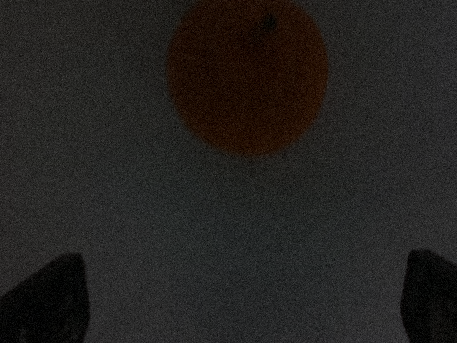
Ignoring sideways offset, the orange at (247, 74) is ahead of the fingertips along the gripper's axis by 13.5 centimeters.
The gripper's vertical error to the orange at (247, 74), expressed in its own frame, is 3.2 centimeters up.
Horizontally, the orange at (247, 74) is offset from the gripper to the right.
